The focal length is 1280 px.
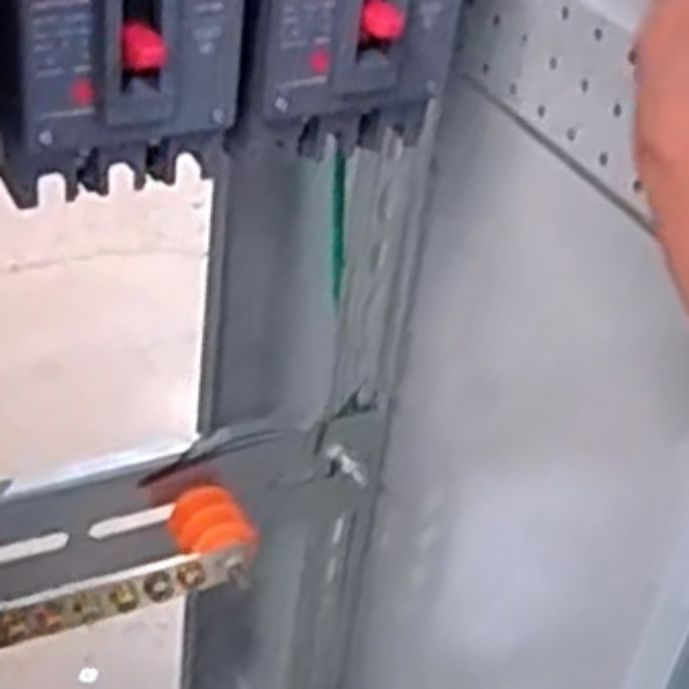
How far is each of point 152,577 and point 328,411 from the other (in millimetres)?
124

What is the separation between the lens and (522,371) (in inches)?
27.72

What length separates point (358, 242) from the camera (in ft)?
1.96

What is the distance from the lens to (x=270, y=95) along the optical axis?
43.7 cm

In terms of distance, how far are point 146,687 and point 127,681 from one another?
19 mm

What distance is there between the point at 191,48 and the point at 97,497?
0.27 m

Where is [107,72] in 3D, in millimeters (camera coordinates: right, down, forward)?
(-74, -85, 394)

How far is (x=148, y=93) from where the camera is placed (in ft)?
1.33

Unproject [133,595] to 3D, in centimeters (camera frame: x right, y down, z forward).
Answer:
(-9.6, 11.5, 58.0)

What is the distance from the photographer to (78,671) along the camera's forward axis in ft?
4.07

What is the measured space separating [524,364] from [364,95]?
11.21 inches

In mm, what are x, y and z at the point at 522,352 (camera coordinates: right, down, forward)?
(96, 4, 700)

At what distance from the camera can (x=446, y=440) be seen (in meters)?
0.74

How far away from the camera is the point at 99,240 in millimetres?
1822

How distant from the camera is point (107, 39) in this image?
38.8cm

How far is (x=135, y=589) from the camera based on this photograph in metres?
0.58
